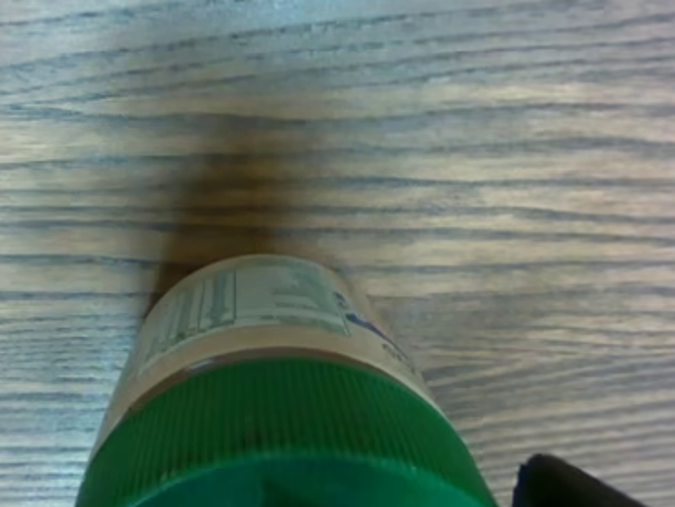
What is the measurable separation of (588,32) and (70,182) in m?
0.12

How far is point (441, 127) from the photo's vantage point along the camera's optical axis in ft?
0.47

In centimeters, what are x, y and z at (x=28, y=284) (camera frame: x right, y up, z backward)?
(-7.7, -0.8, -13.8)

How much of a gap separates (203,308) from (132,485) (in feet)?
0.14

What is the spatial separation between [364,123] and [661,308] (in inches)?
3.63

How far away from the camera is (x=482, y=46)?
0.14 metres

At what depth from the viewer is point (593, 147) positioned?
6.00 inches

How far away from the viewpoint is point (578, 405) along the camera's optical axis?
17.1 centimetres

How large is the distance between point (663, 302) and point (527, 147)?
57 millimetres

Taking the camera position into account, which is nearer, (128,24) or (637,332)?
(128,24)

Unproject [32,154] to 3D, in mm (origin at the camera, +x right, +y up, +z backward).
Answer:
(-71, 23, -130)

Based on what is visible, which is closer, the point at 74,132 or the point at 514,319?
the point at 74,132

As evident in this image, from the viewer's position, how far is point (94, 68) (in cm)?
12.8

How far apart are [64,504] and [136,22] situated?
12.9 centimetres

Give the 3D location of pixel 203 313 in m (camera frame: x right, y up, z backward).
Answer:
(-0.024, -0.011, -0.103)

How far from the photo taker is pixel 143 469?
0.07m

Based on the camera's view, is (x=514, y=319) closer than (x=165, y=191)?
No

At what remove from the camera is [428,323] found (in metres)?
0.16

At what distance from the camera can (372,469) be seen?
0.218 ft

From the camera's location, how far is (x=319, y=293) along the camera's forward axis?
11.5cm

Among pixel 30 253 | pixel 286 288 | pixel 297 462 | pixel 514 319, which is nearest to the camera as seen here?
pixel 297 462

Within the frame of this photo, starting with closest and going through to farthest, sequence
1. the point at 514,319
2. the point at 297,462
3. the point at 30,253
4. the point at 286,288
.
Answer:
the point at 297,462 < the point at 286,288 < the point at 30,253 < the point at 514,319

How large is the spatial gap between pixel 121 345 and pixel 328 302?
65mm
